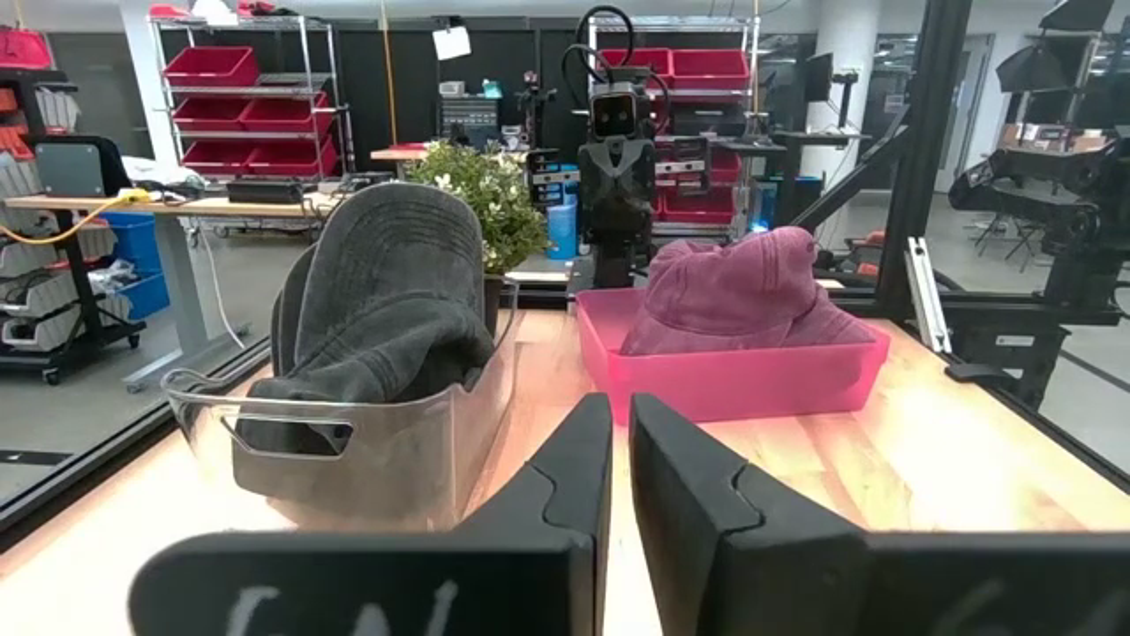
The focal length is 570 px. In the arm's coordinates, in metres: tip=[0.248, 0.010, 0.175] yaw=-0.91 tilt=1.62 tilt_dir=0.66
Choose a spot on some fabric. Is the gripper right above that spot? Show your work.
Fabric: pixel (391, 341)
Spot straight below the gripper: below the picture
Gap right in the picture ≈ -0.118 m
Gap up in the picture ≈ 0.231 m
Picture right, in the arm's axes = (cos(yaw), sin(yaw)) = (cos(-0.91), sin(-0.91)) = (0.614, -0.790)
Picture up, in the arm's axes = (-sin(yaw), cos(yaw)) = (0.790, 0.614)
Move = gap right × picture right + gap up × picture up = -0.118 × (0.614, -0.790) + 0.231 × (0.790, 0.614) = (0.110, 0.235) m
New position = tip + move = (0.248, 0.010) + (0.110, 0.235) = (0.358, 0.245) m
Distance to move = √(0.110² + 0.235²) = 0.259 m
Lined up (within 0.02 m)? 0.259 ≥ 0.02, so no
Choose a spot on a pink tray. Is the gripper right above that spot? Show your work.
Pink tray: pixel (760, 382)
Spot straight below the gripper: below the picture
Gap right in the picture ≈ 0.163 m
Gap up in the picture ≈ 0.372 m
Picture right, in the arm's axes = (cos(yaw), sin(yaw)) = (cos(-0.91), sin(-0.91)) = (0.614, -0.790)
Picture up, in the arm's axes = (-sin(yaw), cos(yaw)) = (0.790, 0.614)
Move = gap right × picture right + gap up × picture up = 0.163 × (0.614, -0.790) + 0.372 × (0.790, 0.614) = (0.394, 0.100) m
New position = tip + move = (0.248, 0.010) + (0.394, 0.100) = (0.642, 0.110) m
Distance to move = √(0.394² + 0.100²) = 0.406 m
Lined up (within 0.02 m)? 0.406 ≥ 0.02, so no
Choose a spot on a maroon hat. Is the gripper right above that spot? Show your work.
Maroon hat: pixel (735, 297)
Spot straight below the gripper: below the picture
Gap right in the picture ≈ 0.134 m
Gap up in the picture ≈ 0.377 m
Picture right, in the arm's axes = (cos(yaw), sin(yaw)) = (cos(-0.91), sin(-0.91)) = (0.614, -0.790)
Picture up, in the arm's axes = (-sin(yaw), cos(yaw)) = (0.790, 0.614)
Move = gap right × picture right + gap up × picture up = 0.134 × (0.614, -0.790) + 0.377 × (0.790, 0.614) = (0.380, 0.126) m
New position = tip + move = (0.248, 0.010) + (0.380, 0.126) = (0.628, 0.136) m
Distance to move = √(0.380² + 0.126²) = 0.400 m
Lined up (within 0.02 m)? 0.400 ≥ 0.02, so no
